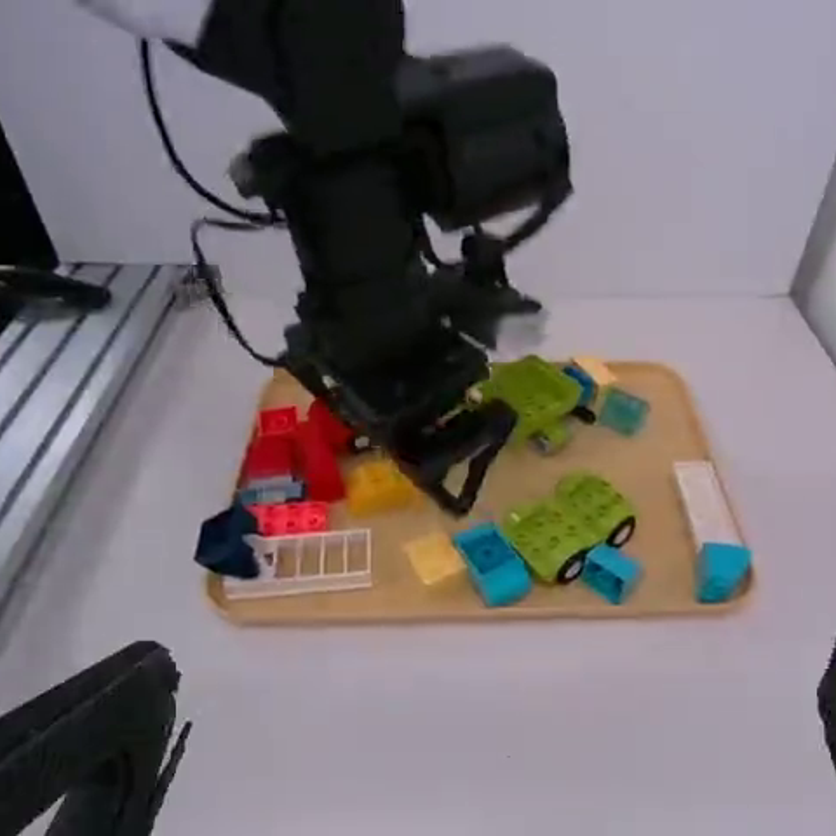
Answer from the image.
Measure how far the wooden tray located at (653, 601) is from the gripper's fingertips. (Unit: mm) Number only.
395
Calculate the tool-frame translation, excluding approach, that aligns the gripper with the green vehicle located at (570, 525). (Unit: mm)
49 right, 203 down
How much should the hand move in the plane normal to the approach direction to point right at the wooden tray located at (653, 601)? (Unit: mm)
104 right, 239 down
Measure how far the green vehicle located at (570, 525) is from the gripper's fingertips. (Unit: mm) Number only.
397
